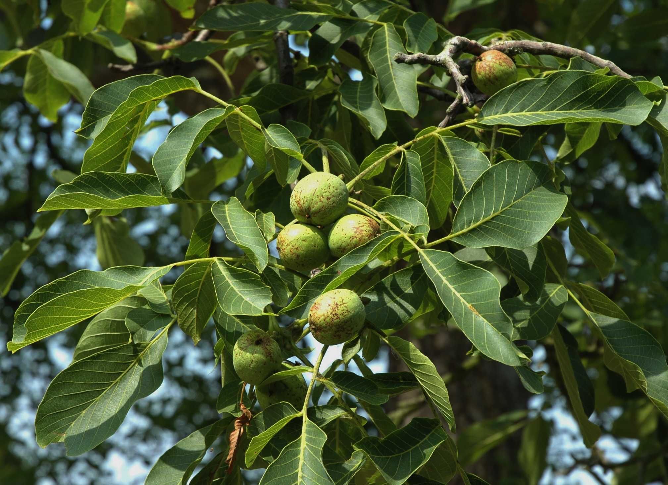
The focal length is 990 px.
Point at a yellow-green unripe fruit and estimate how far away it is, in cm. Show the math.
Pixel: (336, 316)
Endpoints: (313, 337), (359, 297)
Size in the image = sqrt((359 - 313)^2 + (337 - 297)^2) = 61 px
Real size ≈ 4.4 cm
Distance from the camera = focal length * real size / size in the image = 990 * 4.4 / 61 = 71.4 cm
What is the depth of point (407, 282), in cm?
77.1
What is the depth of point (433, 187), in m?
0.860
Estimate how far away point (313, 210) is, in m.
0.769
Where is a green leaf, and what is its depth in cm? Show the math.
Pixel: (567, 100)
Endpoints: (483, 105), (651, 101)
Size in the image = sqrt((651 - 483)^2 + (105 - 101)^2) = 168 px
Real size ≈ 13.2 cm
Distance from the camera = focal length * real size / size in the image = 990 * 13.2 / 168 = 77.8 cm
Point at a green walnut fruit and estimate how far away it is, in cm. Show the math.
Pixel: (319, 199)
Endpoints: (290, 209), (347, 189)
Size in the image = sqrt((347 - 290)^2 + (209 - 189)^2) = 60 px
Real size ≈ 4.7 cm
Distance from the camera = focal length * real size / size in the image = 990 * 4.7 / 60 = 77.5 cm
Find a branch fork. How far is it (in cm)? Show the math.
Pixel: (478, 49)
Endpoints: (396, 61), (626, 73)
Size in the image = sqrt((626 - 396)^2 + (73 - 61)^2) = 230 px
Real size ≈ 20.3 cm
Distance from the camera = focal length * real size / size in the image = 990 * 20.3 / 230 = 87.4 cm
